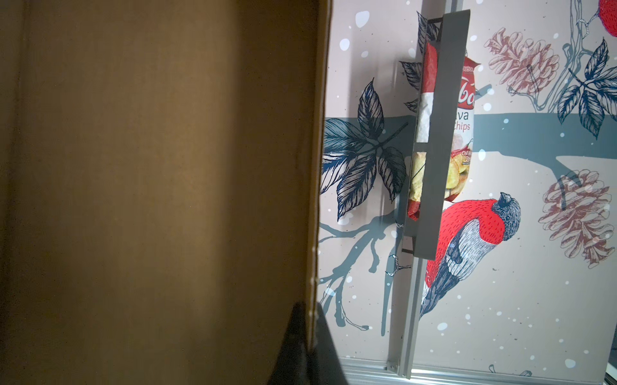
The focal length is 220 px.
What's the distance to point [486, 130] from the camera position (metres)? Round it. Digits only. 0.51
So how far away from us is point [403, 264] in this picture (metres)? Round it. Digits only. 0.59
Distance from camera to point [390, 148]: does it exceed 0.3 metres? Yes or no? Yes
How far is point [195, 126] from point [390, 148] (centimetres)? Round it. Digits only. 51
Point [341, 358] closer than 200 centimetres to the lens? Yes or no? Yes
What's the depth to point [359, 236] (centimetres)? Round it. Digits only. 59
